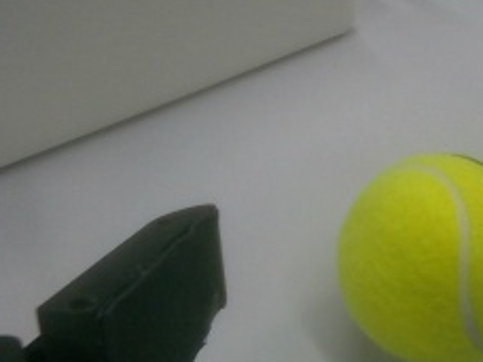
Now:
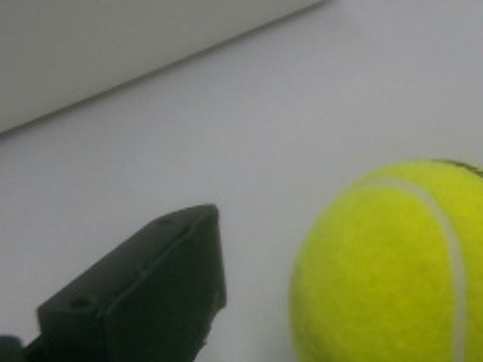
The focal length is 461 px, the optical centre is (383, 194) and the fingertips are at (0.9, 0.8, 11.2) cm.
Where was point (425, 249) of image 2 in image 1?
[440, 207]
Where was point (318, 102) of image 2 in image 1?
[340, 118]
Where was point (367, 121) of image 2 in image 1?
[383, 134]
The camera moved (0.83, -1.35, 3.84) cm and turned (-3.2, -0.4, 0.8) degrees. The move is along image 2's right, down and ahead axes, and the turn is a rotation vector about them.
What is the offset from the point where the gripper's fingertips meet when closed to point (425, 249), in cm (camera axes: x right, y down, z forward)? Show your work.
Same point in image 1: (440, 207)
Lens distortion: small
Without the rotation = (440, 207) rotated by (3.2, 0.4, -0.8) degrees = (443, 180)
Parallax in y = 180 − 249 = -69 px
Pixels from centre = 180 − 194 = -14 px
Depth = (focal length × move down − pixels from centre × move ahead) / parallax = (461 × (-1.35) − (-14) × 3.84) / (-69) = (-622.35 − (-53.76)) / (-69) = -568.59 / (-69) = 8.2 cm
Right of the camera = (x − centre x) × depth / focal length = (425 − 383) × 8.2 / 461 = 0.7 cm
Down from the camera = (y − centre y) × depth / focal length = (249 − 194) × 8.2 / 461 = 1.0 cm
From the fingertips = (right, down, depth) − fingertips = (0.7, 1.0, 8.2) − (0.9, 0.8, 11.2) = (-0.2, 0.2, -3.0) cm
Would the fingertips close on that exact spot? maybe
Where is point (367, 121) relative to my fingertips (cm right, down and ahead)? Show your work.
Same point in image 1: (383, 134)
Lens distortion: small
Without the rotation = (383, 134) rotated by (3.2, 0.4, -0.8) degrees = (385, 108)
Parallax in x = 385 − 367 = 18 px
Pixels from centre = 385 − 383 = 2 px
Depth = (focal length × move right − pixels from centre × move ahead) / parallax = (461 × 0.83 − 2 × 3.84) / 18 = (382.63 − 7.68) / 18 = 374.95 / 18 = 20.8 cm
Right of the camera = (x − centre x) × depth / focal length = (367 − 383) × 20.8 / 461 = -0.7 cm
Down from the camera = (y − centre y) × depth / focal length = (121 − 194) × 20.8 / 461 = -3.3 cm
From the fingertips = (right, down, depth) − fingertips = (-0.7, -3.3, 20.8) − (0.9, 0.8, 11.2) = (-1.6, -4.1, 9.6) cm
Would the fingertips close on that exact spot? no
